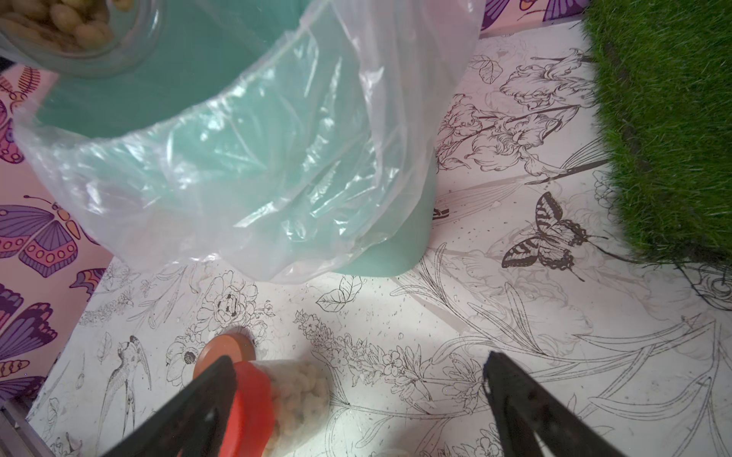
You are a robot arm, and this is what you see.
How much distance separates the camera from the red-lidded jar near (285,395) (mm)? A rough figure will do. Leave out the unit.
=> 214
What depth does the camera see point (662,384) at (mm)? A rough figure will do. Leave out the unit.
=> 196
Quick check: how far is the red-lidded jar near (285,395) from point (248,208) (mm)? A rough figure will do. Leave out the unit.
=> 179
Checking: how far is point (459,219) from my camera right now (mm)? A rough figure will do. Leave out the unit.
=> 300
